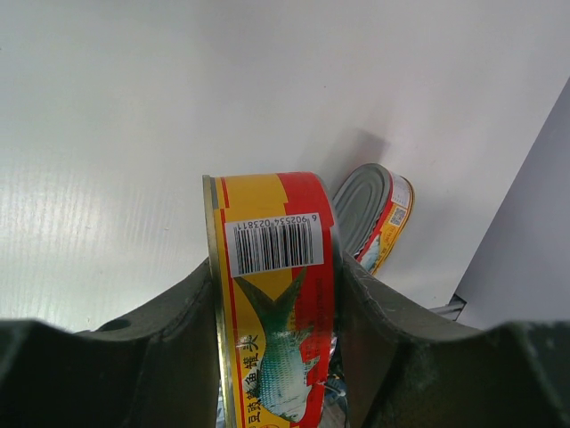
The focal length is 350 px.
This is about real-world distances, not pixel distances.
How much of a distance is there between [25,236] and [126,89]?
0.125 meters

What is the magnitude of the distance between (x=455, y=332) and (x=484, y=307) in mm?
709

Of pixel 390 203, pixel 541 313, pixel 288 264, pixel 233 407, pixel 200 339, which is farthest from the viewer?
pixel 541 313

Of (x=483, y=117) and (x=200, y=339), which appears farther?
(x=483, y=117)

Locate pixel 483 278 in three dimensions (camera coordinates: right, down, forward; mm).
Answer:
(377, 123, 663)

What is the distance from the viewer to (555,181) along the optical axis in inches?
22.52

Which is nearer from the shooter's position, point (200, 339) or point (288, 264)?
point (200, 339)

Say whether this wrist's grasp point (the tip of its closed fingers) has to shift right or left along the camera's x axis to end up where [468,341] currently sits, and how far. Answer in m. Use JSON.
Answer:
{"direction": "right", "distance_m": 0.025}

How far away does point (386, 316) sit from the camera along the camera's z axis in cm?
7.9

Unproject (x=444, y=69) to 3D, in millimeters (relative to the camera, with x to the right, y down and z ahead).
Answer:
(175, -162, 382)

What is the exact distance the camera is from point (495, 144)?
19.94 inches

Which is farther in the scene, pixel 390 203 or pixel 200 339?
pixel 390 203

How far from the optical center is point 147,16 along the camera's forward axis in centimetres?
22.1

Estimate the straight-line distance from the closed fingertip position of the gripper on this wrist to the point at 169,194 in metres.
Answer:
0.165

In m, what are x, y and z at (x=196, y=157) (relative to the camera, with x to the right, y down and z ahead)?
(-0.073, -0.046, 0.279)

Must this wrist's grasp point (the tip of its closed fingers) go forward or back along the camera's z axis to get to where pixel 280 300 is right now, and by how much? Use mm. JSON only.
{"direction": "back", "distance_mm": 36}

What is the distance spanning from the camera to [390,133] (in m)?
0.382

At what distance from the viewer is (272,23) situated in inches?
10.36

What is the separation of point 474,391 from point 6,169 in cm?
27.1

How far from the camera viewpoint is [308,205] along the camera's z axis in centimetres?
11.8

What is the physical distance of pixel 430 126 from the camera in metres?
0.412

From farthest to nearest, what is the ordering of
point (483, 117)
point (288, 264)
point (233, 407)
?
point (483, 117), point (233, 407), point (288, 264)

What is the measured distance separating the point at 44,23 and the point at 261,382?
22.6 cm

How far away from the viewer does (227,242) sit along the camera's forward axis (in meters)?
0.109

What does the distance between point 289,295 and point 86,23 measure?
208 millimetres

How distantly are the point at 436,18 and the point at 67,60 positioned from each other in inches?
13.07

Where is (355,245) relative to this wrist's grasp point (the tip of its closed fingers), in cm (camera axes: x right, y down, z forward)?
(6.9, 1.2, 18.9)
